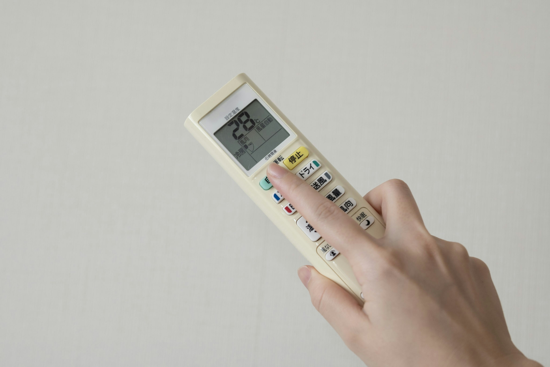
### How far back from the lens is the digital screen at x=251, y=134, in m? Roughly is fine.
Looks like 0.34 meters.

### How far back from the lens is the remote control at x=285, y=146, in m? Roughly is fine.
Looks like 0.34 meters.

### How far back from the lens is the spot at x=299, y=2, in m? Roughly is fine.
Looks like 0.46 meters.

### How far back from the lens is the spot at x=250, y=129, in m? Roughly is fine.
Looks like 0.34 meters.

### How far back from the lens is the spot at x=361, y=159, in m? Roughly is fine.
Looks like 0.44 meters.

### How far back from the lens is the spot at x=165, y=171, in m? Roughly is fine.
Looks like 0.43 meters.

